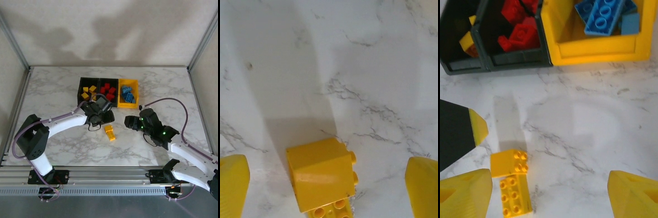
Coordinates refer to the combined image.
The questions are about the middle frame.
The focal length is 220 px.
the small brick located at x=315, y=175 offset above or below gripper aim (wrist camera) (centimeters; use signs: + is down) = +3.5
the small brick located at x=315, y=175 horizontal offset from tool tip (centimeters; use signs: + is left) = +0.8
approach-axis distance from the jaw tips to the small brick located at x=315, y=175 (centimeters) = 2.6
